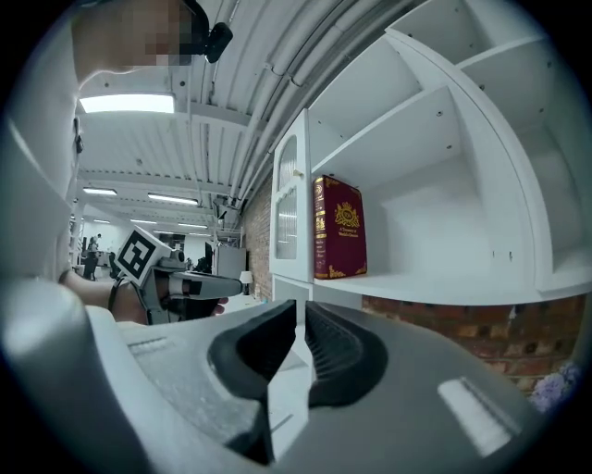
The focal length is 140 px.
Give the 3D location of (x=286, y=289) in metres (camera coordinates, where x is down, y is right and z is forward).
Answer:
(0.251, -0.061, 0.600)

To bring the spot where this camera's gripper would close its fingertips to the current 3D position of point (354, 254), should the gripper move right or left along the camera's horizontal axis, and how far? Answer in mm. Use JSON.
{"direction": "right", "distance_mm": 164}

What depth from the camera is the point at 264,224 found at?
1.86 metres

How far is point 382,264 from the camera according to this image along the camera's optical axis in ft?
1.41

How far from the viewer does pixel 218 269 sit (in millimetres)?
2200

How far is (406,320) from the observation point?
0.37 metres

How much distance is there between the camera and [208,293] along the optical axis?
155 mm

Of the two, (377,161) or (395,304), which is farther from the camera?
(395,304)

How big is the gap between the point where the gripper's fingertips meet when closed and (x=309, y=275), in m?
0.26

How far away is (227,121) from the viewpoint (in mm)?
1203

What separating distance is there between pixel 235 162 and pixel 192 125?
0.97 metres

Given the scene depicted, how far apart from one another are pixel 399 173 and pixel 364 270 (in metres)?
0.33

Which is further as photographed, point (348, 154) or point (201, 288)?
point (348, 154)

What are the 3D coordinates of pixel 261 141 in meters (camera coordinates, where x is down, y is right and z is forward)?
(-1.007, -0.424, 1.349)

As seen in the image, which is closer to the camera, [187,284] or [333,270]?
[187,284]

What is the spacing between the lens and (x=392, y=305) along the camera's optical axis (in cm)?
42.7

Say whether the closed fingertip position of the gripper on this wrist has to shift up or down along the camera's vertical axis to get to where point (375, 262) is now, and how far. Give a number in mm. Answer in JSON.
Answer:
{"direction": "down", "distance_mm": 50}

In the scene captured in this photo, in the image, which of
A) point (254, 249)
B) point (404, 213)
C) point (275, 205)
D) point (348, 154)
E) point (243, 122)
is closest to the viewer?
point (348, 154)

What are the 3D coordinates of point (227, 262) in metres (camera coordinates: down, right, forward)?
(0.521, -1.293, 2.296)

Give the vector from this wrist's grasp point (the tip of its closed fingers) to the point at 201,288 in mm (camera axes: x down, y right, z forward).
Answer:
(20, -123, 48)

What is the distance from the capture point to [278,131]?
1.37m

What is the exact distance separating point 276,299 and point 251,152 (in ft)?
6.68

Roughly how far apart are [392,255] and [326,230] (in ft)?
0.84

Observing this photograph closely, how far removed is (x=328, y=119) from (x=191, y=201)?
346.9 centimetres

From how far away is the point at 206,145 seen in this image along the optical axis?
1.74m

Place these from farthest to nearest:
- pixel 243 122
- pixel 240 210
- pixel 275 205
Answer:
1. pixel 240 210
2. pixel 243 122
3. pixel 275 205

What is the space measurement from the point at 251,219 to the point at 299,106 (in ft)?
6.75
